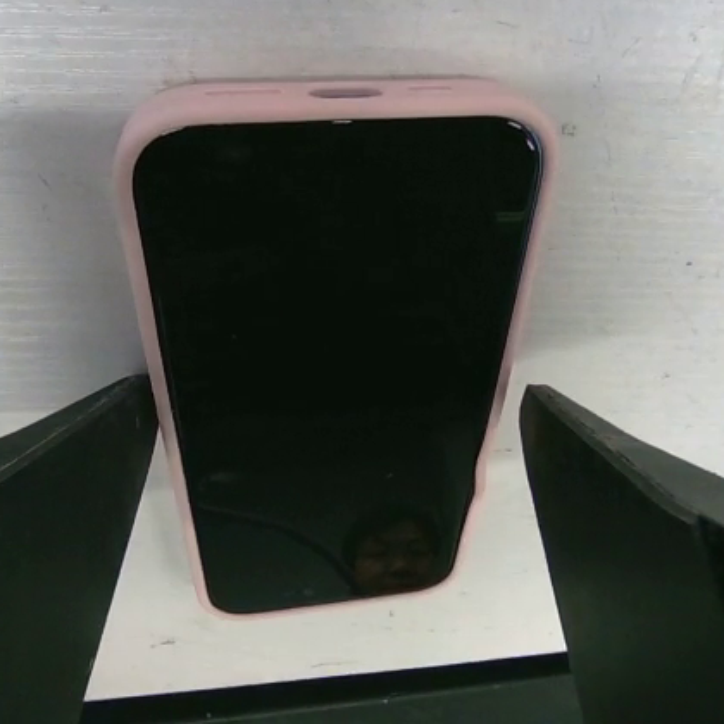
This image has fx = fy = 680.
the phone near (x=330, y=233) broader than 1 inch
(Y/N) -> Y
